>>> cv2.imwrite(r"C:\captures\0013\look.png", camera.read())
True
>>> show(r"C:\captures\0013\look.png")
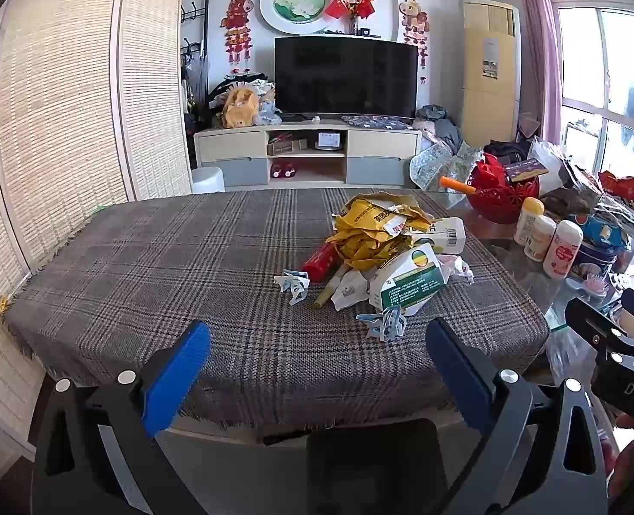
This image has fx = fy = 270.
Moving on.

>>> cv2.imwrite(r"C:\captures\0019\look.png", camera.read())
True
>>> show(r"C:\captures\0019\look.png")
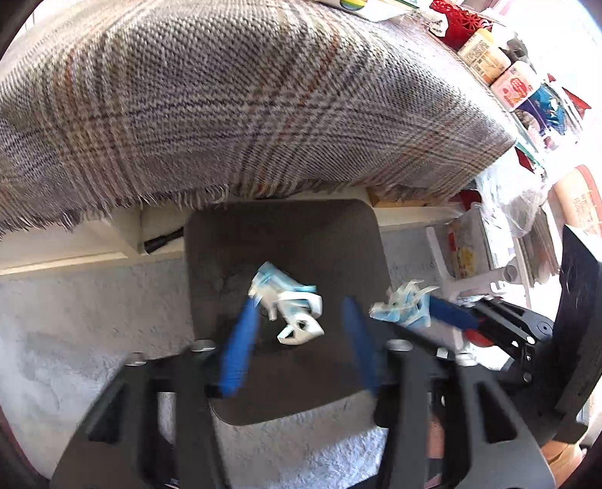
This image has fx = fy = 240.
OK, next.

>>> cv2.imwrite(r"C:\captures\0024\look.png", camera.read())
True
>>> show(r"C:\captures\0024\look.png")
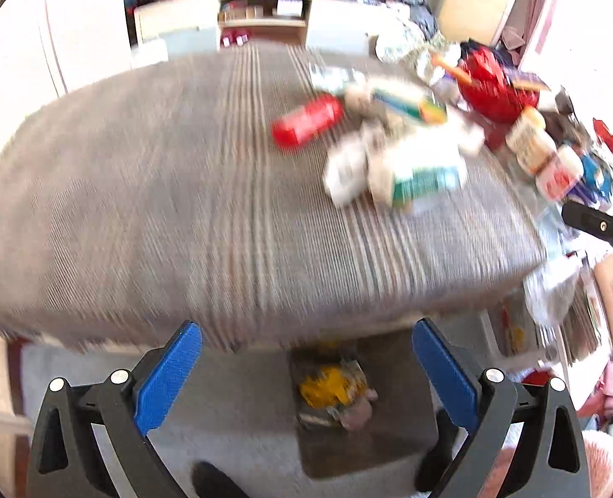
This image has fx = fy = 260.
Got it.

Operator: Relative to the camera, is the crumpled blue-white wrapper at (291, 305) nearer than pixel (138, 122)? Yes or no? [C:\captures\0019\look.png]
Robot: no
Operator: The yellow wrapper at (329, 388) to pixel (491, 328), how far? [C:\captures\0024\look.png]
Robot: The estimated distance from pixel (491, 328) to the yellow wrapper at (329, 388) is 51.5 cm.
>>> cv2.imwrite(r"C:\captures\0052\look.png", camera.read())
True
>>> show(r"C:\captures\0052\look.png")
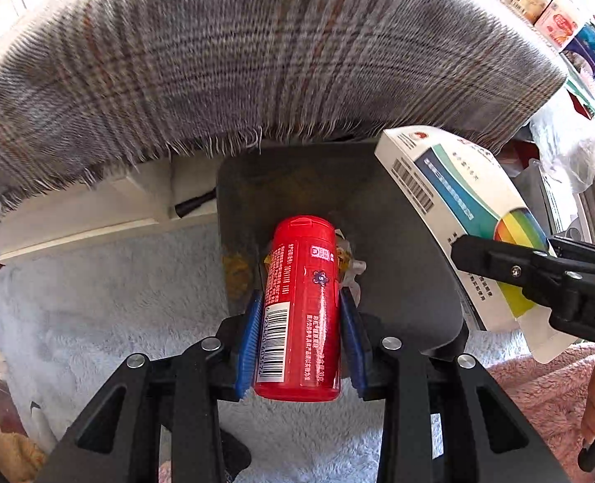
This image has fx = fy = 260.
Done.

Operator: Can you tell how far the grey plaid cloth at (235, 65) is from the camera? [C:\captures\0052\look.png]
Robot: The distance between the lens and the grey plaid cloth at (235, 65) is 11.2 cm.
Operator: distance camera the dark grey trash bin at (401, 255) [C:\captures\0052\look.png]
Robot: From the lens, the dark grey trash bin at (401, 255) is about 19.6 cm away.
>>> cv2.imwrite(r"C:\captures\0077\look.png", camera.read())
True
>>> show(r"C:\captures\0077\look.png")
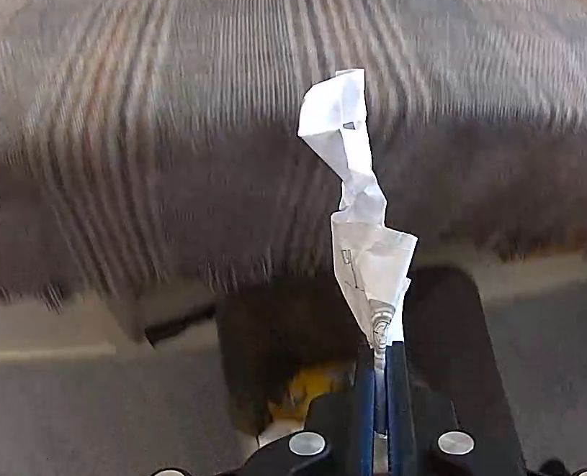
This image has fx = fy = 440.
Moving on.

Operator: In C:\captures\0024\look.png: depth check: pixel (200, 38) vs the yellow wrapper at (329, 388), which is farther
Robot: Given pixel (200, 38) and the yellow wrapper at (329, 388), the farther one from the lens is pixel (200, 38).
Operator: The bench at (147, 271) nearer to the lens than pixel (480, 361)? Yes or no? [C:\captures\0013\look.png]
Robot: no
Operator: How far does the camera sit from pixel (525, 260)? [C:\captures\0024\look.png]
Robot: The distance between the lens and pixel (525, 260) is 23.2 cm.
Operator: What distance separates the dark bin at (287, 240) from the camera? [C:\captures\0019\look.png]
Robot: As far as I can tell, the dark bin at (287, 240) is 20.7 cm from the camera.
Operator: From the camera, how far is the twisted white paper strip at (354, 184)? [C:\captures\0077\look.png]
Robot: The photo places the twisted white paper strip at (354, 184) at a depth of 12.6 cm.
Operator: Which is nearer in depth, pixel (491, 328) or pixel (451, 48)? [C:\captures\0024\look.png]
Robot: When pixel (491, 328) and pixel (451, 48) are compared by distance to the camera, the closer is pixel (491, 328).
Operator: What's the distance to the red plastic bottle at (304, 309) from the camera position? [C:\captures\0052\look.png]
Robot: From the lens, the red plastic bottle at (304, 309) is about 9.9 cm away.
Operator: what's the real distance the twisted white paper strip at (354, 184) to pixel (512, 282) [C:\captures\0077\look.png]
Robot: Between the twisted white paper strip at (354, 184) and pixel (512, 282), the distance is 49.6 cm.
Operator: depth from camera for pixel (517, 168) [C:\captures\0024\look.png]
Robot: The camera sees pixel (517, 168) at a depth of 36.2 cm.
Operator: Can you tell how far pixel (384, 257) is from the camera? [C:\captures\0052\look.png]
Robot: Pixel (384, 257) lies at roughly 19.3 cm from the camera.
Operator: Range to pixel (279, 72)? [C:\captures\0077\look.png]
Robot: The camera depth at pixel (279, 72) is 19.0 cm.
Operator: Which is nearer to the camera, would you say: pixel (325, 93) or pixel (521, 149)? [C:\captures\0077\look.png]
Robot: Pixel (325, 93) and pixel (521, 149) differ in depth, and the closer of them is pixel (325, 93).
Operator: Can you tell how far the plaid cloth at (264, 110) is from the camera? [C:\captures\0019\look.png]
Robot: The plaid cloth at (264, 110) sits 10.9 cm from the camera.
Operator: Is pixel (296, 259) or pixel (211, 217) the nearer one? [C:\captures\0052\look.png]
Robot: Of pixel (296, 259) and pixel (211, 217), nearest the camera position is pixel (296, 259).
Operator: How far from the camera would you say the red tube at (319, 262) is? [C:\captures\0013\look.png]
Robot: The distance from the camera to the red tube at (319, 262) comes out to 36.2 cm.
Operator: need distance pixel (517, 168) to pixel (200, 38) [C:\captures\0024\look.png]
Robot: The estimated distance from pixel (200, 38) to pixel (517, 168) is 157.1 cm.
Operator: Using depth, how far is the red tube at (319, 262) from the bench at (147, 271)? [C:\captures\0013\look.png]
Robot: A string stretched from the red tube at (319, 262) to the bench at (147, 271) would measure 28.9 cm.
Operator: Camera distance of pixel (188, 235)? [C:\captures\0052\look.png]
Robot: The photo places pixel (188, 235) at a depth of 39.5 cm.
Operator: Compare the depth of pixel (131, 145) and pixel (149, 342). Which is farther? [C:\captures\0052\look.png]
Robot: Of pixel (131, 145) and pixel (149, 342), the camera is farther from pixel (149, 342).
